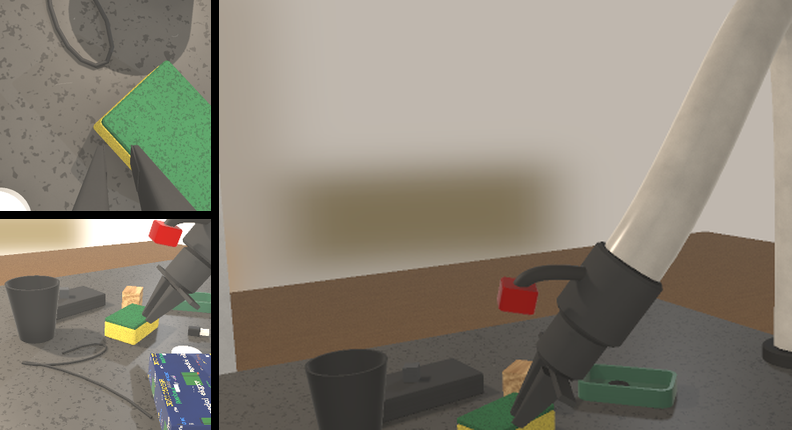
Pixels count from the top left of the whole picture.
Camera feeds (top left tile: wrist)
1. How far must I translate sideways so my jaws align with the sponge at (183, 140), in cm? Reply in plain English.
Taken left-right from the claw, the sponge at (183, 140) is located 4.1 centimetres to the right.
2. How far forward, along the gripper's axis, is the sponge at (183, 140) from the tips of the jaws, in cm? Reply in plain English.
Along the gripper's pointing direction, the sponge at (183, 140) lies ahead of the fingertips by 1.8 centimetres.
